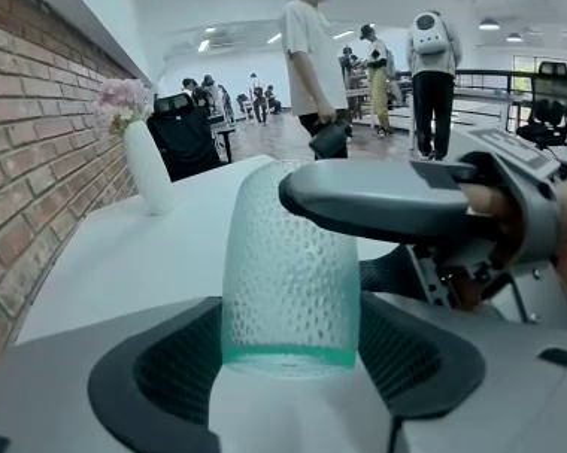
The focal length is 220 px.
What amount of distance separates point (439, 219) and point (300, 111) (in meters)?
1.120

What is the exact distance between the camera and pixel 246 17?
2236 mm

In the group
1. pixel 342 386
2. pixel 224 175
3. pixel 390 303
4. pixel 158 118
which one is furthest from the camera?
pixel 158 118

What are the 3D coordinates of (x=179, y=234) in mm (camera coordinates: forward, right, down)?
(386, -185, 18)

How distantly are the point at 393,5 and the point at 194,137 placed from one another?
4.474 meters

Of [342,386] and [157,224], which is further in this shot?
[157,224]

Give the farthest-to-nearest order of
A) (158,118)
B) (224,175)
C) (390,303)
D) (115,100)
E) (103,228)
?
(158,118) > (224,175) > (103,228) > (115,100) > (390,303)

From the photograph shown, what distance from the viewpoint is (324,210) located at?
82 millimetres

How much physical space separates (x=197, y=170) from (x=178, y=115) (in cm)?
50.7

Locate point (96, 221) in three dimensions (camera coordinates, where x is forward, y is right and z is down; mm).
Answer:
(493, -486, 1)

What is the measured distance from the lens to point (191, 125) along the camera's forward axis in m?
1.672

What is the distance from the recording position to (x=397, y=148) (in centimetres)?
264.0

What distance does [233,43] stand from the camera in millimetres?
3467

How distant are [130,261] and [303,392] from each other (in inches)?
12.90

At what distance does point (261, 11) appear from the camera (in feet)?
7.356

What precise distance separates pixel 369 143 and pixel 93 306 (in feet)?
10.948

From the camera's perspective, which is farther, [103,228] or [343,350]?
[103,228]

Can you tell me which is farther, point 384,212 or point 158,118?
point 158,118

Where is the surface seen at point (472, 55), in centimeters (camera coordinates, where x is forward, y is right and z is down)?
(260.2, 348.9, -300.1)

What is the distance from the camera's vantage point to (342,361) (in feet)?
0.260

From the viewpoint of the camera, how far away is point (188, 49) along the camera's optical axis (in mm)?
3325

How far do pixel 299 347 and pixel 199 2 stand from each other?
11.519 ft

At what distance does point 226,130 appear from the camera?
1584 mm
